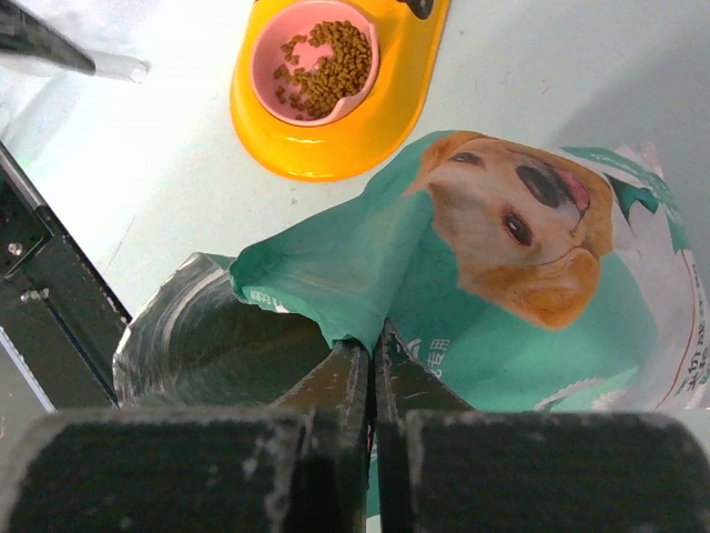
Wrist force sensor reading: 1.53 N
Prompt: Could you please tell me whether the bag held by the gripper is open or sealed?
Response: It looks open.

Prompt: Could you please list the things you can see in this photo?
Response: I can see a green bag with a dog's face on it, a pink bowl of brown kibble in a yellow holder, a black gripper, a pale surface and some dark equipment at the left edge.

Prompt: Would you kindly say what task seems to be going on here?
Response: The gripper seems to be handling a bag of pet food, probably to pour kibble into a bowl.

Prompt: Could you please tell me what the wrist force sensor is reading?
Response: The wrist force sensor is reading 1.53 N.

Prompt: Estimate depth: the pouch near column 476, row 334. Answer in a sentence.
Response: The distance between the lens and the pouch near column 476, row 334 is 16.5 centimeters.

